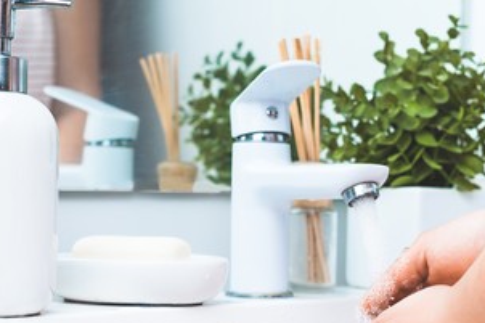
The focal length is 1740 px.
the reed diffuser container at (310, 212) camera distance: 151 cm
which farther the glass jar vs the white bar soap: the glass jar
real distance the white bar soap at (132, 248) to the reed diffuser container at (310, 212): 26 cm
nearer to lens (the spot at (442, 318) / the white soap dish): the spot at (442, 318)
real distance the spot at (216, 182) to the white soap dish at (140, 280): 28 cm
